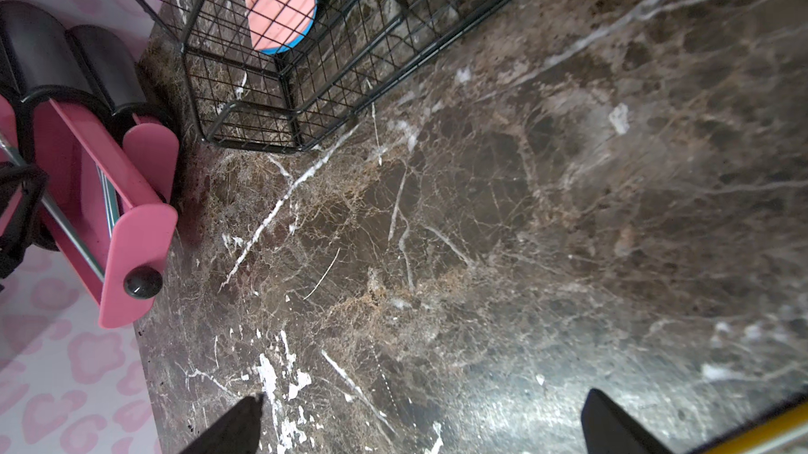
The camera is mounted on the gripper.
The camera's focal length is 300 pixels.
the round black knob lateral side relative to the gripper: Left.
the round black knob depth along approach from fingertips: 192 mm.
